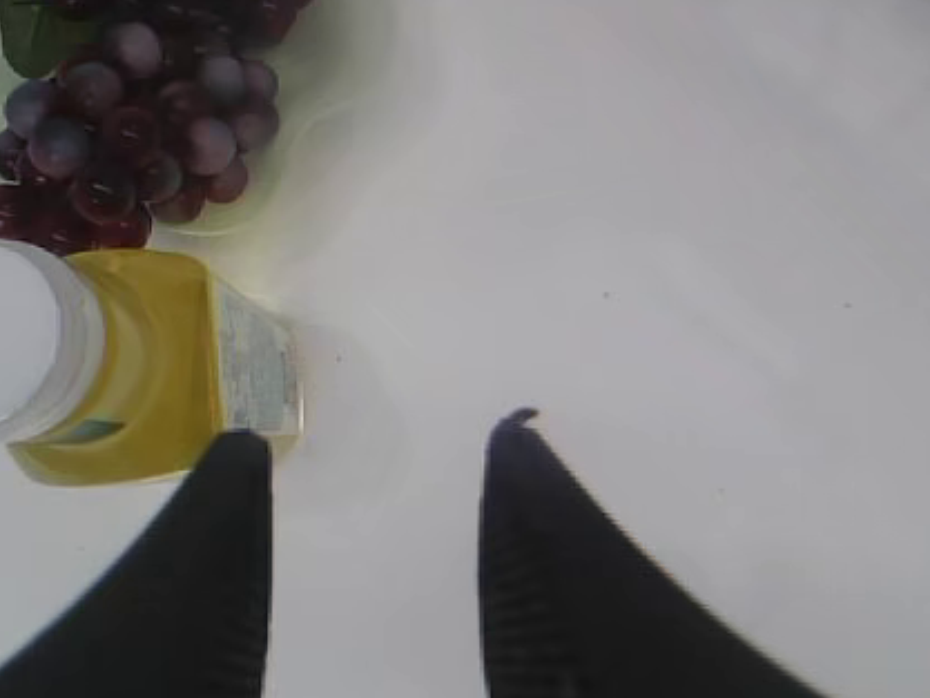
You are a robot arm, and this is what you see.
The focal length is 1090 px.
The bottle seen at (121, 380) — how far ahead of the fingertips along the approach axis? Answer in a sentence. Projected onto the approach axis, the distance from the fingertips to the bottle seen at (121, 380) comes to 11.4 cm.
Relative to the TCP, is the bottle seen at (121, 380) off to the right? No
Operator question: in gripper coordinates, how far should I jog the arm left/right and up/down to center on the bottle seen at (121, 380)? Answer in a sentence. Aligning the claw with the bottle seen at (121, 380) in gripper coordinates takes 5.5 cm to the left and 4.8 cm down.
